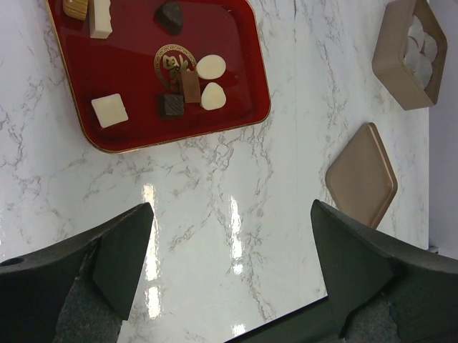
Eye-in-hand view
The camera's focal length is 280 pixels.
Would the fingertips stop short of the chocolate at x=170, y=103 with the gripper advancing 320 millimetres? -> nope
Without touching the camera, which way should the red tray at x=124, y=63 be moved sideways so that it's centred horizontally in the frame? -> right
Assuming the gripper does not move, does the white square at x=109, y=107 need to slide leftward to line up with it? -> nope
